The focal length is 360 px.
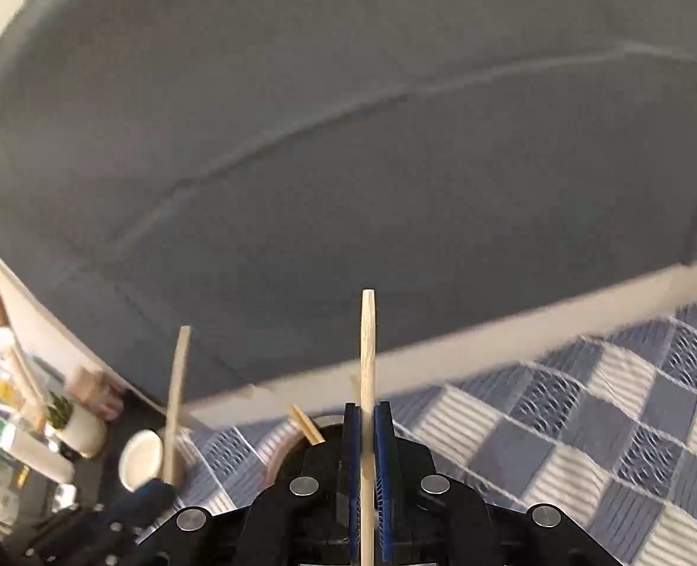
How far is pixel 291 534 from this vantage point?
61 mm

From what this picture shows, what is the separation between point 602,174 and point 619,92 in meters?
0.092

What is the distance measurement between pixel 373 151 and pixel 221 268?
0.671 feet

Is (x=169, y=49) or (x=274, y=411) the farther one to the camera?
(x=274, y=411)

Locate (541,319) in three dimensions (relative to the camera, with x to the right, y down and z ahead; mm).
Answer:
(252, 42, 427)

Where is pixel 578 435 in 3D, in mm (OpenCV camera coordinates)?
(242, 153, 301)

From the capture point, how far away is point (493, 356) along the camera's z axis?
0.421 metres

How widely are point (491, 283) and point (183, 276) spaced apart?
0.355 metres

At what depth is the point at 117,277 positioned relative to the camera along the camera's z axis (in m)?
0.390

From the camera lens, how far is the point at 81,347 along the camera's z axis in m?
0.492

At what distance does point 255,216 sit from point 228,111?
0.108m

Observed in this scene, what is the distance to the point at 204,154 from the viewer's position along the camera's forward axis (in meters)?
0.299

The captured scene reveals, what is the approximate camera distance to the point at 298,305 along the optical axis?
0.422m

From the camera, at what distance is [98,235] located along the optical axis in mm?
349

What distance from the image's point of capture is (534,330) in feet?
1.381

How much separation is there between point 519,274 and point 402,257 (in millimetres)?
142

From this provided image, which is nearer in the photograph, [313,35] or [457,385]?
[313,35]

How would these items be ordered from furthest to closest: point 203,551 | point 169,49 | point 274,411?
point 274,411
point 169,49
point 203,551

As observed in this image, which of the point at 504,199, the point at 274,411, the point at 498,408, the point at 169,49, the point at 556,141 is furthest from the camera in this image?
the point at 274,411

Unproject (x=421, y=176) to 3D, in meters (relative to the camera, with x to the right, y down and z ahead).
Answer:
(0.064, -0.097, 0.315)

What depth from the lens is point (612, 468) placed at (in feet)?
0.845

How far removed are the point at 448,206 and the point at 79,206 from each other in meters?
0.400
